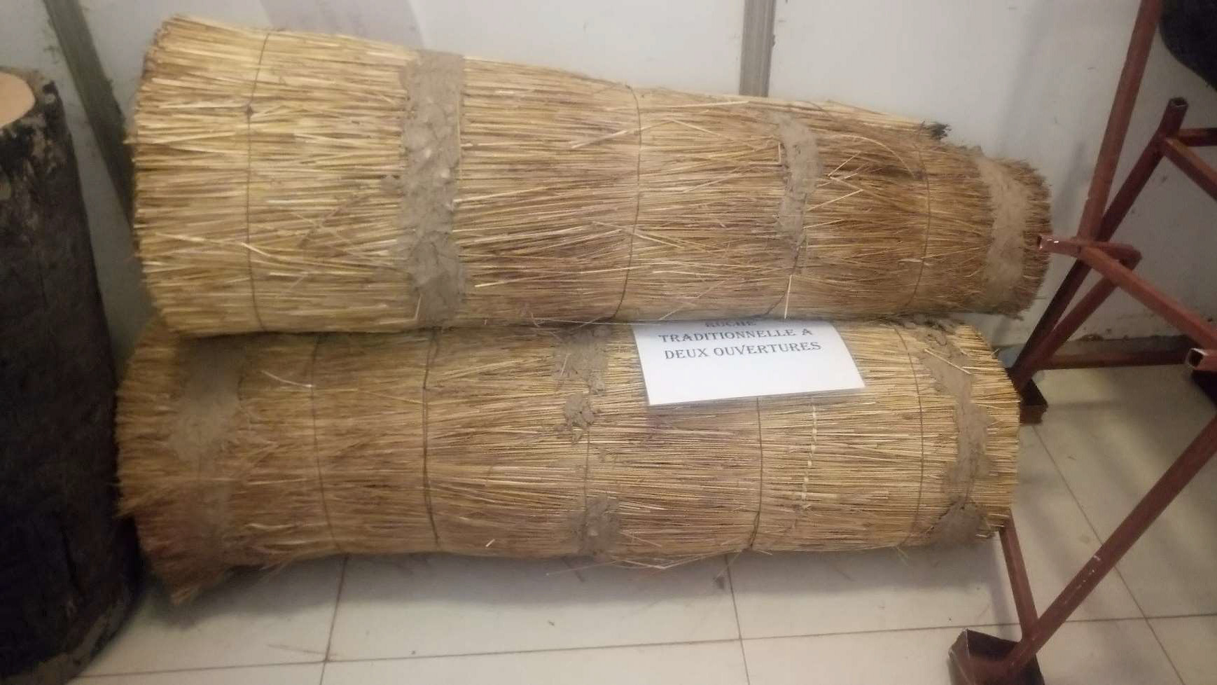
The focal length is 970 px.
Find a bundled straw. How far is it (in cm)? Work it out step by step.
Pixel: (542, 194)
Edge pixels: (140, 171), (1045, 230)
Size in pixels = √((1045 - 140)² + (230 - 171)²) = 907 px
Real size ≈ 98.6 cm
Depth = focal length · real size / size in pixels = 970 · 98.6 / 907 = 105.4 cm
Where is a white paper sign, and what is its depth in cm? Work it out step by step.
Pixel: (743, 358)
Edge pixels: (641, 358), (852, 358)
Size in pixels = 852 - 641 = 211 px
Real size ≈ 25.6 cm
Depth = focal length · real size / size in pixels = 970 · 25.6 / 211 = 117.7 cm
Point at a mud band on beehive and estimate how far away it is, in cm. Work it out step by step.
Pixel: (431, 181)
Edge pixels: (431, 52), (433, 323)
Size in pixels = √((433 - 431)² + (323 - 52)²) = 271 px
Real size ≈ 28.5 cm
Depth = focal length · real size / size in pixels = 970 · 28.5 / 271 = 102.0 cm
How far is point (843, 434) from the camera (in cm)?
116.7
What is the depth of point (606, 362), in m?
1.15
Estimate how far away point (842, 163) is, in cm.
112.6
